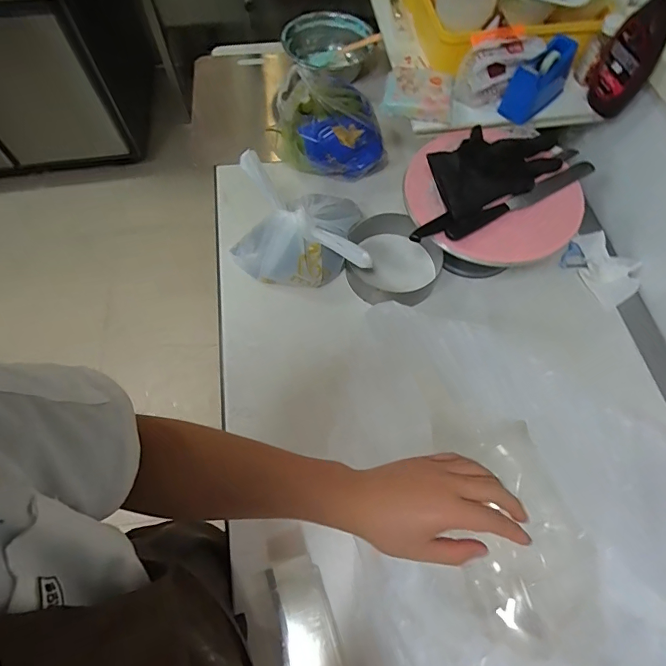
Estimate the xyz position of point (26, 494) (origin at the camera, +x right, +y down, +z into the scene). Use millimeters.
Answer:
(-146, 77, 202)

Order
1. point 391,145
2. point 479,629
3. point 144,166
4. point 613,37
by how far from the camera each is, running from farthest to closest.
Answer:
point 144,166 > point 391,145 > point 613,37 > point 479,629

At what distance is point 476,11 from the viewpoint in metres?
0.87

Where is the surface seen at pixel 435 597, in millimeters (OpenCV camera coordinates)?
(115, 297, 476)

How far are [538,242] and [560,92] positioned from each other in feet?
1.18

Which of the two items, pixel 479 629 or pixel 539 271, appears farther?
pixel 539 271

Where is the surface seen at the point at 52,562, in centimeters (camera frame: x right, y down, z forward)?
(-14.5, 11.9, 22.0)

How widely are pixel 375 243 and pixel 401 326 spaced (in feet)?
1.13

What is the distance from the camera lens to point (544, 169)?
2.397 feet

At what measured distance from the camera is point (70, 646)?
0.682ft

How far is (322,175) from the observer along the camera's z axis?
906mm

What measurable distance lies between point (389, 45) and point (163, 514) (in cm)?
98.6

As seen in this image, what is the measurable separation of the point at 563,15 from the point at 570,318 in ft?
1.84

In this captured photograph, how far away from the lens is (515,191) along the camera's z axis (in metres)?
0.70

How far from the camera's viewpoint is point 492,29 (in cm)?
73.2

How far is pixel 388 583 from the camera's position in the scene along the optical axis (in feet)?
1.57

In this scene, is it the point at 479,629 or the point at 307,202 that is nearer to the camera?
the point at 479,629

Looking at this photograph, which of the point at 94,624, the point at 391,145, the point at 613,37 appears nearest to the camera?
the point at 94,624

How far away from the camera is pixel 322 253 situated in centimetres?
73.3

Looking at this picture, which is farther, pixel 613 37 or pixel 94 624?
pixel 613 37

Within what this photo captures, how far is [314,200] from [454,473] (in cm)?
54.1

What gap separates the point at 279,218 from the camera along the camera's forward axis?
69.7 centimetres

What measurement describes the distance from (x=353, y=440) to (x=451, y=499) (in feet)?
0.82
